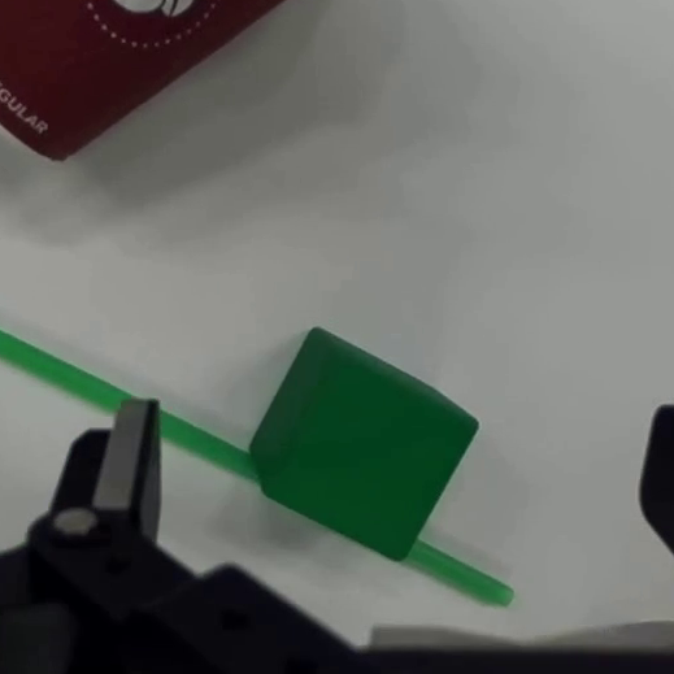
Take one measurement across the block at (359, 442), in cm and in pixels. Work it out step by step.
True size ≈ 5.1 cm
Opposite edges: (318, 521), (398, 370)
Apparent size = √((398 - 318)² + (521 - 370)²) = 171 px
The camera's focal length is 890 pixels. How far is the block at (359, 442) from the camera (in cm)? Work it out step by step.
Distance = focal length × true size / apparent size = 890 × 5.1 / 171 = 26.5 cm
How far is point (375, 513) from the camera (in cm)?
26.7
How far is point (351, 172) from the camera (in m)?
0.299
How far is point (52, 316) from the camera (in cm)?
30.1
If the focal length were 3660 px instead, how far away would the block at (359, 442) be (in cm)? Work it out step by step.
Distance = focal length × true size / apparent size = 3660 × 5.1 / 171 = 109.2 cm
